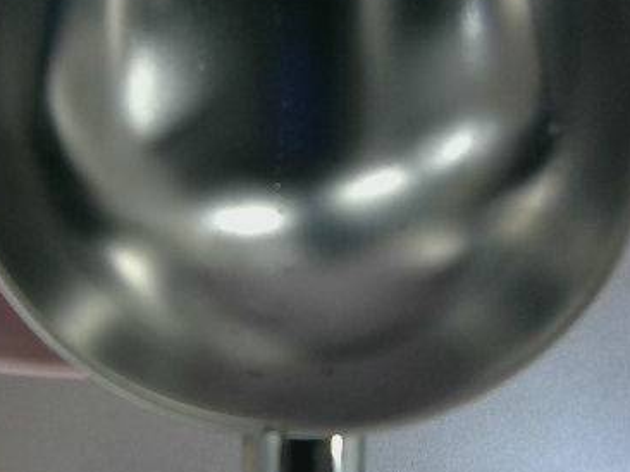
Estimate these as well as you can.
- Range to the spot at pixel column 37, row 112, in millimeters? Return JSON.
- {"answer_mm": 121}
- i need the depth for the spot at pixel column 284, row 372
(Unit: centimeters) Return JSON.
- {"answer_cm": 12}
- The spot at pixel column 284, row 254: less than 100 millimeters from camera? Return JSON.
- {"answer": false}
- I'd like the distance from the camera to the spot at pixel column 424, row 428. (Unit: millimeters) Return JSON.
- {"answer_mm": 314}
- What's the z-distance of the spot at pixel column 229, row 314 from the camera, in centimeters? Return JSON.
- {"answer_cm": 12}
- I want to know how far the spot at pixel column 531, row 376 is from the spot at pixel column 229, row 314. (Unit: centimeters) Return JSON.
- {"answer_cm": 21}
